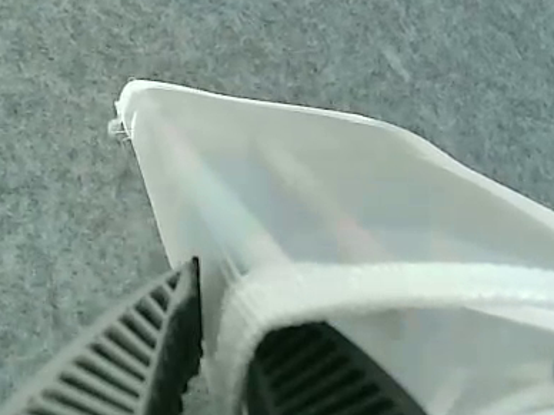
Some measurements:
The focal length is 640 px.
Could you estimate how far the spot at pixel <224, 77> is from the camera? Report lengths in m.

Approx. 0.292 m

So how much further back is the spot at pixel <427, 20> than the spot at pixel <356, 367>, then? Report lengths in m.

Approx. 0.238 m

the camera and the spot at pixel <346, 404> less than 0.2 m apart?

Yep

Let me know the depth of the spot at pixel <136, 348>. Report lengths in m.

Approx. 0.110 m

